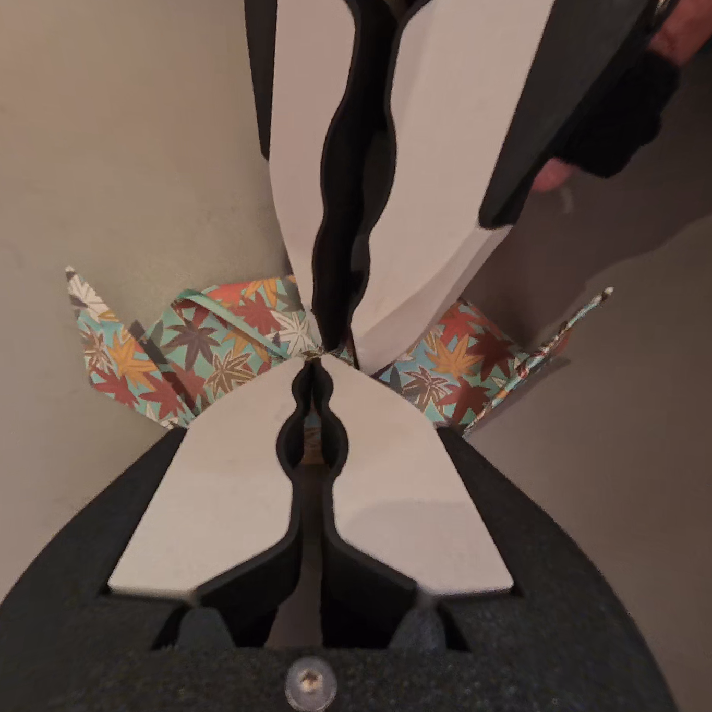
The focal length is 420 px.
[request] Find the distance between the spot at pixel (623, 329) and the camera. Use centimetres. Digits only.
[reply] 16
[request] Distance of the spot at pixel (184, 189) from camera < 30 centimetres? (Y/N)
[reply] Y
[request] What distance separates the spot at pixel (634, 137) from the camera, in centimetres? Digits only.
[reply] 10
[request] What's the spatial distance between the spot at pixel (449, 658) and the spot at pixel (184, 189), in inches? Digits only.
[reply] 6
